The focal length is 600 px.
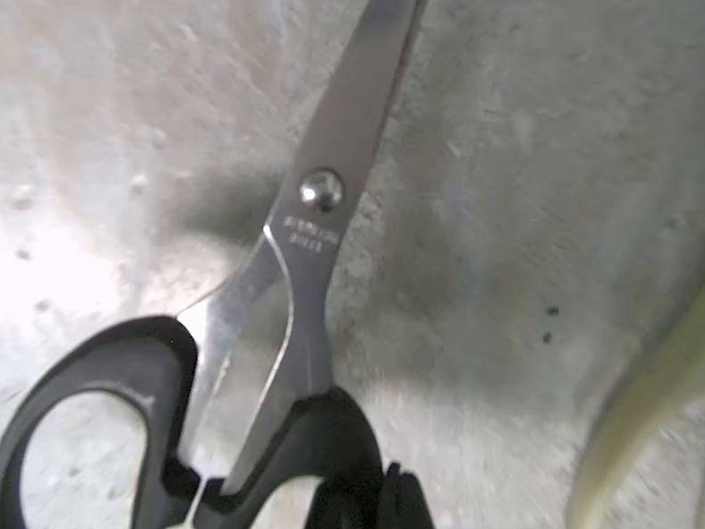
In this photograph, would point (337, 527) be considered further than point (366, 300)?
No

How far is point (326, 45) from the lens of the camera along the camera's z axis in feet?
0.31

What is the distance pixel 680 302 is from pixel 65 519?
4.94 inches

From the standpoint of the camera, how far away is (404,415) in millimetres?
120

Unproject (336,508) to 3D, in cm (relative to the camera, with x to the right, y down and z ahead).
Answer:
(-0.2, 3.1, 9.1)

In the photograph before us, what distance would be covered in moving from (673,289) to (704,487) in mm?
42

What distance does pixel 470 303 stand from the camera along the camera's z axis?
112mm

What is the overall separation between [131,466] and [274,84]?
76 millimetres

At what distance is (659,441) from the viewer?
122mm

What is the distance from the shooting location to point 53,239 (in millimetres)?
106

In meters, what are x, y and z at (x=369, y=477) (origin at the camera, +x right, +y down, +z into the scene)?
(0.003, 0.030, 0.099)

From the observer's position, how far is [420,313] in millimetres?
112

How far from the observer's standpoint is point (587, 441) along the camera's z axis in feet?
0.40

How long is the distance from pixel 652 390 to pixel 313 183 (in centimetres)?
7.1

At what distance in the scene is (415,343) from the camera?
114 mm

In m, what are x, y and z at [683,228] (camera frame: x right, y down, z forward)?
(0.058, -0.006, 0.106)

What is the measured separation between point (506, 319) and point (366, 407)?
31 mm

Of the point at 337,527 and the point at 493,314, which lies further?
the point at 493,314

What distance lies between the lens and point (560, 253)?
0.11 m

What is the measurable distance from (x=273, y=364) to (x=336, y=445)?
15mm
